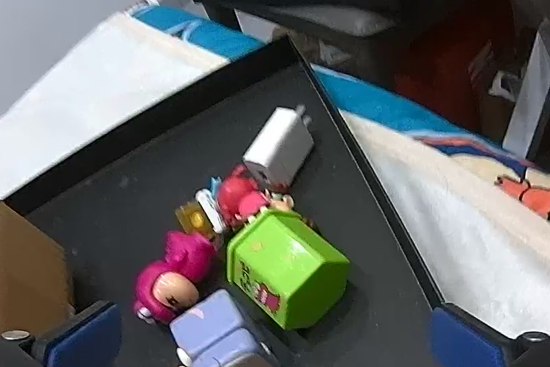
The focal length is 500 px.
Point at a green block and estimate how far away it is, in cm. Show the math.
Position in the image: (281, 262)
Edges: (242, 228), (330, 307)
Apparent size = √((330 - 242)² + (307 - 228)²) = 118 px
Real size ≈ 6.5 cm
Distance = focal length · real size / apparent size = 500 · 6.5 / 118 = 27.5 cm
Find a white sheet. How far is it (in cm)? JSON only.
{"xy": [505, 264], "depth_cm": 24.3}
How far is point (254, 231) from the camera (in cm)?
27.1
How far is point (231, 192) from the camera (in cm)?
32.7
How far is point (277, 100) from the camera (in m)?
0.410
